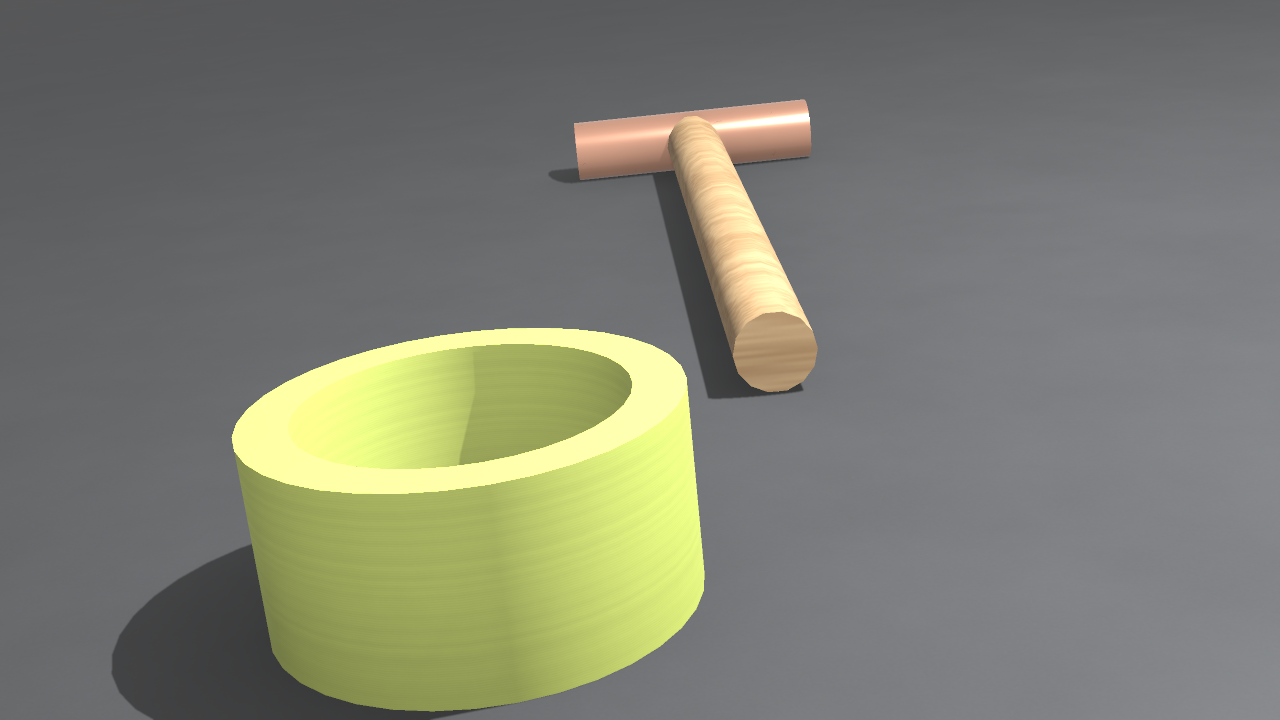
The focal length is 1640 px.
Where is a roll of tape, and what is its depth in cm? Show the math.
Position in the image: (477, 538)
Opposite edges: (254, 552), (696, 487)
Apparent size = sqrt((696 - 254)^2 + (552 - 487)^2) = 447 px
Real size ≈ 9.4 cm
Distance = focal length * real size / apparent size = 1640 * 9.4 / 447 = 34.5 cm
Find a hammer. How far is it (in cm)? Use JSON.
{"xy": [723, 218], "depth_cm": 58.3}
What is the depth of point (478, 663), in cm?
32.6
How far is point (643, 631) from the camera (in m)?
0.342
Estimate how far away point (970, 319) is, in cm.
53.0
